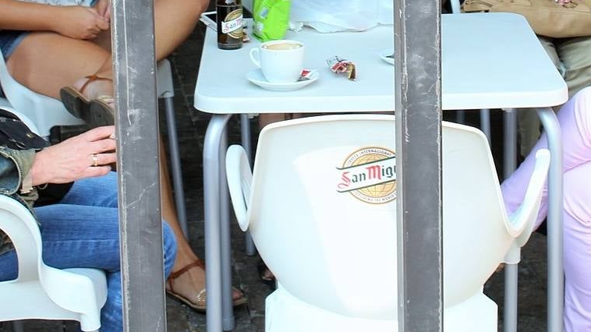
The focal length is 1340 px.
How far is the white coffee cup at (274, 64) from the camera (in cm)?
255.9
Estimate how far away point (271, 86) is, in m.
2.559
